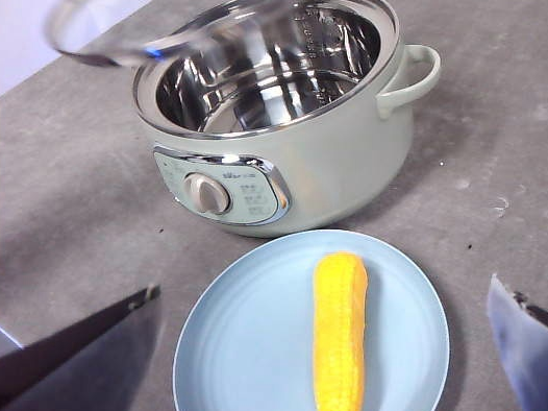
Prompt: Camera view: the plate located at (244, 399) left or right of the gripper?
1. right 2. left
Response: 2.

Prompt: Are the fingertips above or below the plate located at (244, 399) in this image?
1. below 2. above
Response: 2.

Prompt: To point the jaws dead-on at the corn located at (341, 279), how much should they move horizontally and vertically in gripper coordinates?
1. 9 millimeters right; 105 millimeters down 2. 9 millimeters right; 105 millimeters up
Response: 1.

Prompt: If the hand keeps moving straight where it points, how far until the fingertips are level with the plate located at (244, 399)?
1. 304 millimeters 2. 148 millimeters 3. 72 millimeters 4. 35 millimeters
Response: 2.

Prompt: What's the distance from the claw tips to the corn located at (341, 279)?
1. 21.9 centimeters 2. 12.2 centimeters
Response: 1.

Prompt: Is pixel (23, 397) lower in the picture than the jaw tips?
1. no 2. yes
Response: 2.

